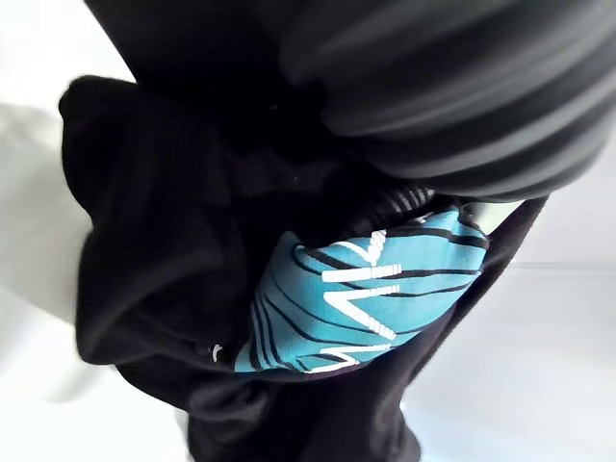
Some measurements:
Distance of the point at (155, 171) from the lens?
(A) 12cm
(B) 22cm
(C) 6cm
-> (C) 6cm
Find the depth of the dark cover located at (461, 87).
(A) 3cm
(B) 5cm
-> (B) 5cm
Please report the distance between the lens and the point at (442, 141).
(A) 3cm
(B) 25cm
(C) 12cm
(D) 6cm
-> (D) 6cm
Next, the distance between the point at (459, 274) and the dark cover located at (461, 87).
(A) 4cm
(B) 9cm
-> (A) 4cm
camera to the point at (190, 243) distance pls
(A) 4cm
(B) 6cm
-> (B) 6cm
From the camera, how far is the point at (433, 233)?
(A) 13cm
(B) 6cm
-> (B) 6cm
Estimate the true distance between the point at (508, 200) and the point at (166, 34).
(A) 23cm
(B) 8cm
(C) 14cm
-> (B) 8cm
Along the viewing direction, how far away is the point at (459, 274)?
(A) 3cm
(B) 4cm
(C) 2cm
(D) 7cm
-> (D) 7cm
